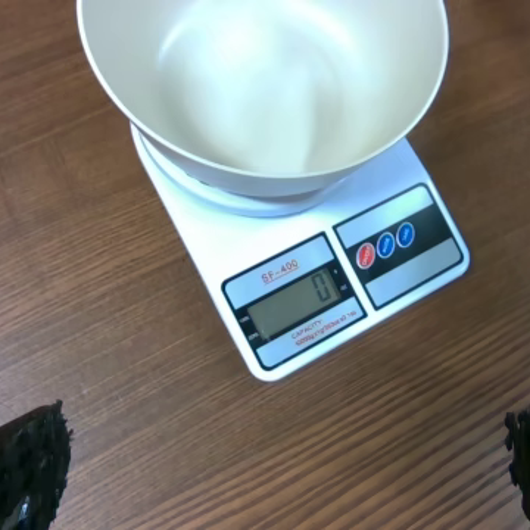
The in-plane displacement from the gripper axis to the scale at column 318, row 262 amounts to 0.010 m right and 0.047 m down.
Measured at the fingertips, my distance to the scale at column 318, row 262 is 0.183 m.
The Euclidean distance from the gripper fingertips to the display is 0.177 m.
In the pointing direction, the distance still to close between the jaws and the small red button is 0.186 m.
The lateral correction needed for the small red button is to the right.
